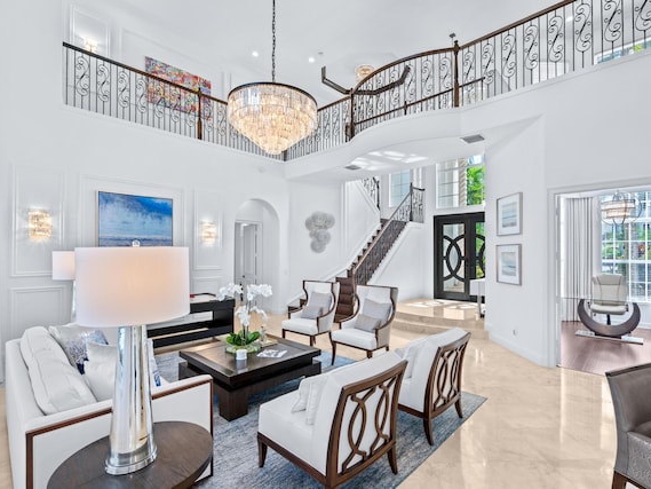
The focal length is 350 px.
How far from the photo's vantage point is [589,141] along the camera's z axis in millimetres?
4079

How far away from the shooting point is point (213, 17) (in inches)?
258

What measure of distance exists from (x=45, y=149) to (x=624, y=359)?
27.9 ft

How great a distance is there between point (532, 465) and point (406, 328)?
419cm

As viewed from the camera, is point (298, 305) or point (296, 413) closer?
point (296, 413)

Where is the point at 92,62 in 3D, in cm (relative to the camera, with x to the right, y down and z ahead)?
(-421, -329, 646)

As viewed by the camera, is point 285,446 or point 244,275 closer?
point 285,446

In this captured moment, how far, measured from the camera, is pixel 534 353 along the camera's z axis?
4.62m

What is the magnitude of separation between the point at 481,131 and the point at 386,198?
6.39m

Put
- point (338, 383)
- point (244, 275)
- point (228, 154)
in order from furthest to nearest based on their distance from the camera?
point (244, 275) > point (228, 154) > point (338, 383)

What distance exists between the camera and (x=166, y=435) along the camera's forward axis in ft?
6.14

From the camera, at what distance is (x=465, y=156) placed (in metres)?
6.21

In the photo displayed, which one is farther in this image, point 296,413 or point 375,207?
point 375,207

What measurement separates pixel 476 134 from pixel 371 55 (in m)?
3.82

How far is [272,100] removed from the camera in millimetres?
4019

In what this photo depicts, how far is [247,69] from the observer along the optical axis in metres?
8.32

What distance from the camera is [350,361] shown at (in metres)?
4.84

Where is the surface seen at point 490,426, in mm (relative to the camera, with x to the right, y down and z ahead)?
(1452, 1600, 3031)

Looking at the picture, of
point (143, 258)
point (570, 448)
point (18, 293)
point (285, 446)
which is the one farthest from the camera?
point (18, 293)

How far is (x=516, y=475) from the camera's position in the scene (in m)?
2.39

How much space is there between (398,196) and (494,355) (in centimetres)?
690

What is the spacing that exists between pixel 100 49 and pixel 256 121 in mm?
4587

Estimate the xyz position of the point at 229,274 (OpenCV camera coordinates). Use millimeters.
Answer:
(-1917, 595, 7077)
